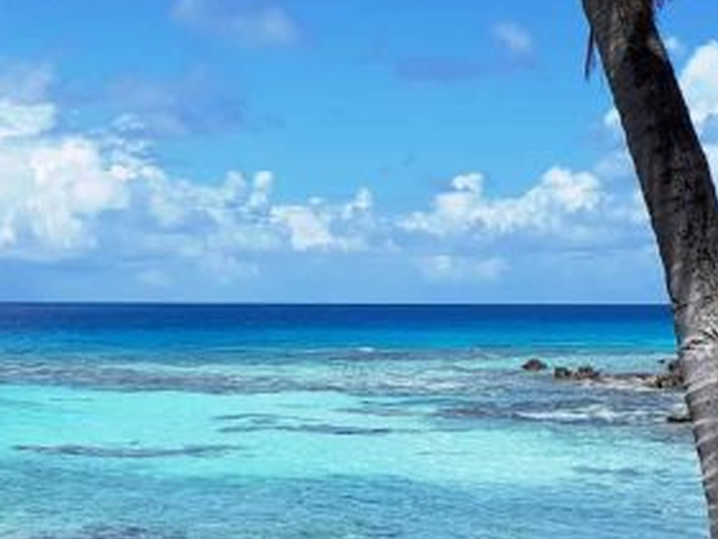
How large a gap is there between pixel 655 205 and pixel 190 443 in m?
24.5

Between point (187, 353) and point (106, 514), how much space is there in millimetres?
54548

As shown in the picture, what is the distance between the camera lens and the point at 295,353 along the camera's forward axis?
73937 millimetres

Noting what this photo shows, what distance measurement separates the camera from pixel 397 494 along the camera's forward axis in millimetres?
22167

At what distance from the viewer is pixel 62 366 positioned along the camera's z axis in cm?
6224

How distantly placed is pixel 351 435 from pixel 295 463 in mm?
5156

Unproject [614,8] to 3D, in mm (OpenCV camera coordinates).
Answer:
(1069, -1090, 6948)

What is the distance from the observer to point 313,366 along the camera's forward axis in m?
62.3

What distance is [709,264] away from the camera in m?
6.71

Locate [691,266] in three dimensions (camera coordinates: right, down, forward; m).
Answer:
(1.34, -0.01, 6.72)

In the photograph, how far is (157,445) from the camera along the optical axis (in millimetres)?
30198

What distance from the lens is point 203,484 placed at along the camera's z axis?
2393 centimetres

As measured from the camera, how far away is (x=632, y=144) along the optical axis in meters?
6.89

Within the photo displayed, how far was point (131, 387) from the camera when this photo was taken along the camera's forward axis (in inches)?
1945

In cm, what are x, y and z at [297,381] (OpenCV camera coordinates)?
(-188, 346, 5175)
